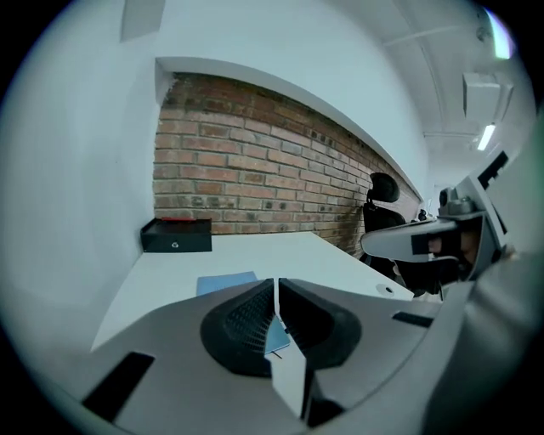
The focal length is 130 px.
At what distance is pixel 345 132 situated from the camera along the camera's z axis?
711 millimetres

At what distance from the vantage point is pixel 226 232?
0.567m

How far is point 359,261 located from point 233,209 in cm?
59.0

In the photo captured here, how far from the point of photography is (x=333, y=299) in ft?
0.209

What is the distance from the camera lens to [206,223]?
473mm

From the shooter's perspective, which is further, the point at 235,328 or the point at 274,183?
the point at 274,183

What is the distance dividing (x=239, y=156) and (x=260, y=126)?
17.3 cm

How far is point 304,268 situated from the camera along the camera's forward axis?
40.0 cm

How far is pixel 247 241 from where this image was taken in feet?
1.775

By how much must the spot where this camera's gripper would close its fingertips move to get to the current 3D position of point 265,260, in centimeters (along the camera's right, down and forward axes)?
(-3.6, 9.8, 31.5)

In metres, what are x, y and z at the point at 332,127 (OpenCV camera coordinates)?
(0.362, -0.545, 0.660)

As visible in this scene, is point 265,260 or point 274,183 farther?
point 274,183

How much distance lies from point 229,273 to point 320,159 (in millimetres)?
722

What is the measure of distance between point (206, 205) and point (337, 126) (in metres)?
0.886

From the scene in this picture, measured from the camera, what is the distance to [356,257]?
1.192 metres

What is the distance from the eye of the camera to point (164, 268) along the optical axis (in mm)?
283

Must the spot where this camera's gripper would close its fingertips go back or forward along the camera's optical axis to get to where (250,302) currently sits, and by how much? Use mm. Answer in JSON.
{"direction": "back", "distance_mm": 40}

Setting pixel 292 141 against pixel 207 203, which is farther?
pixel 292 141

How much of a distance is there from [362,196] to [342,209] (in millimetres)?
291

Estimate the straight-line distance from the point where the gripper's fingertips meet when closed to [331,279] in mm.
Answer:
330

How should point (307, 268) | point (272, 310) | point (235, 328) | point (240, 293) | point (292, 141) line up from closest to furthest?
point (235, 328)
point (240, 293)
point (272, 310)
point (307, 268)
point (292, 141)

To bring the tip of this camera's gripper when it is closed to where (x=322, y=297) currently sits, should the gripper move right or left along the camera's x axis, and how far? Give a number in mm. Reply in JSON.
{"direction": "right", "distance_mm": 21}

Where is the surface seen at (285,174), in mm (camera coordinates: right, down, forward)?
(56, -206, 616)

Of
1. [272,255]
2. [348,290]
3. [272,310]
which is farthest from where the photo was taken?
[272,255]

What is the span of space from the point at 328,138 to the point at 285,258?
2.357ft

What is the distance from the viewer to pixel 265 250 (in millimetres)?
492

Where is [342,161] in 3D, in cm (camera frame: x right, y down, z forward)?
(45.3, -36.2, 76.0)
